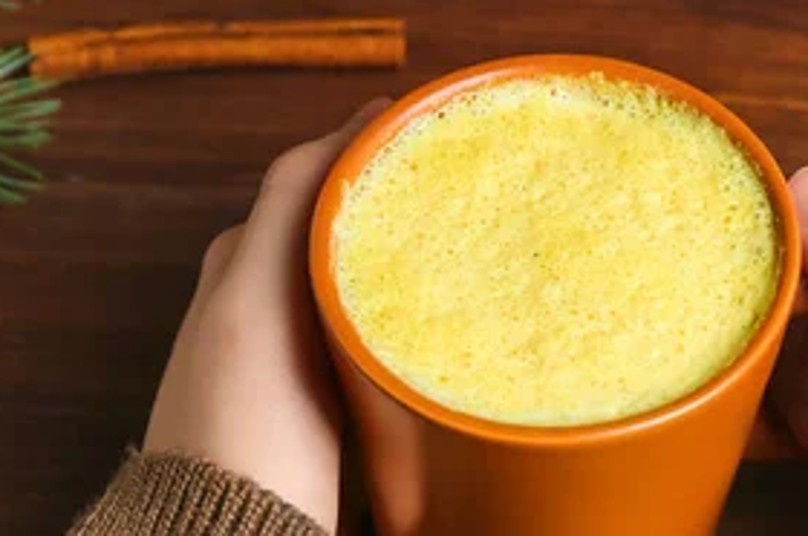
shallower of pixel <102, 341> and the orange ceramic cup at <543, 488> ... orange ceramic cup at <543, 488>
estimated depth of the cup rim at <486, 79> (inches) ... 18.1
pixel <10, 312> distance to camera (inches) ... 21.4
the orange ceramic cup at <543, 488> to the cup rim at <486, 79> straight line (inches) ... 3.1
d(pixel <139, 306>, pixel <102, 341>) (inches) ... 0.4
